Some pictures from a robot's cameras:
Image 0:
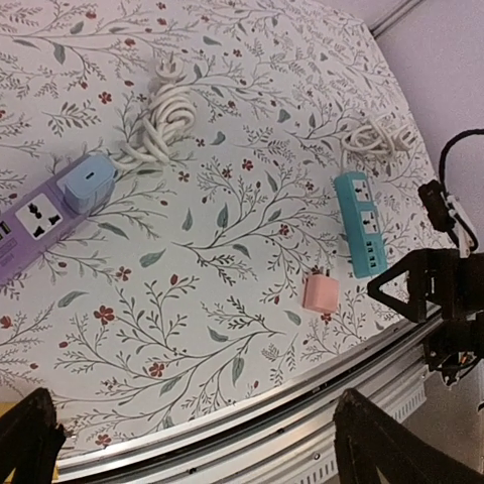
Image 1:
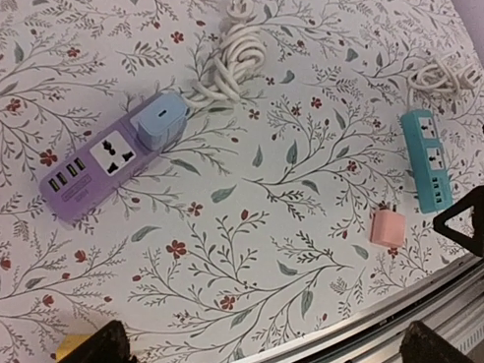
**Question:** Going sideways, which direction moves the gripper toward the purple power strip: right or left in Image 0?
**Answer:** left

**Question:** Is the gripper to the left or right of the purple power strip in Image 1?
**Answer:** right

